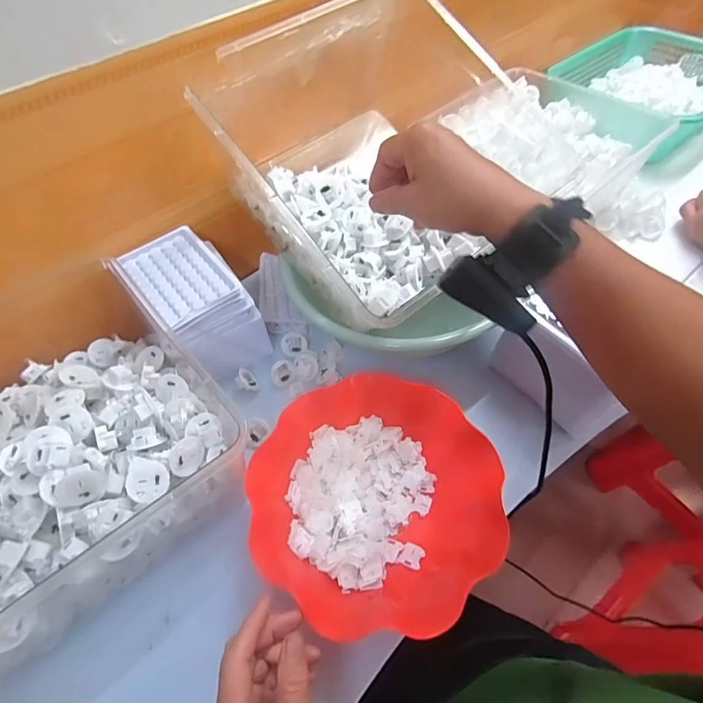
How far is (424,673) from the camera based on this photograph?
46.2cm

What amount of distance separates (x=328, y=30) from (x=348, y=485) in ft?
1.573

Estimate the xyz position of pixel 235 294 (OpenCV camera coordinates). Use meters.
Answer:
(-0.126, -0.062, 0.456)

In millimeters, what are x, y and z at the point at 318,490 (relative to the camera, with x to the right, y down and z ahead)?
(-32, 134, 404)

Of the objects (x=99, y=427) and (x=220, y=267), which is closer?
(x=99, y=427)

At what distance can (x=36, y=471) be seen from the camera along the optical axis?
12.93 inches

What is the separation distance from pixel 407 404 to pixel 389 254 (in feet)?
0.543

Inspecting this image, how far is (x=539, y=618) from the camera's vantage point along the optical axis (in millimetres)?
1009

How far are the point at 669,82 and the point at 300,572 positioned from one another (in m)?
1.064

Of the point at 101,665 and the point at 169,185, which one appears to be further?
the point at 169,185

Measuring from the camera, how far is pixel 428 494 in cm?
42.7

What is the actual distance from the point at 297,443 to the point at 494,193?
0.289 meters

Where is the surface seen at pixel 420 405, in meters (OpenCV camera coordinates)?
(0.072, 0.056, 0.435)

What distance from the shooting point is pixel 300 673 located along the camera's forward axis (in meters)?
0.277

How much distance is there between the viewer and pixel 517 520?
42.86 inches

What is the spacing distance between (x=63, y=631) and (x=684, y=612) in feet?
3.855

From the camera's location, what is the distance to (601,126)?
0.750 m

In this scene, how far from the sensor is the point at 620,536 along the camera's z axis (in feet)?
3.402

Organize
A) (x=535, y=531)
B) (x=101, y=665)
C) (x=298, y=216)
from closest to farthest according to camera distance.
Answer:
(x=101, y=665), (x=298, y=216), (x=535, y=531)

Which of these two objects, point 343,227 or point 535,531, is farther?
point 535,531

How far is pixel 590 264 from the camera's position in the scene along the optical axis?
9.96 inches

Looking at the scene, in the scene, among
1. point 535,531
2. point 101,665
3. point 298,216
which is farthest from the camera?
point 535,531

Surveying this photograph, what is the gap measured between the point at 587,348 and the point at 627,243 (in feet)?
1.776
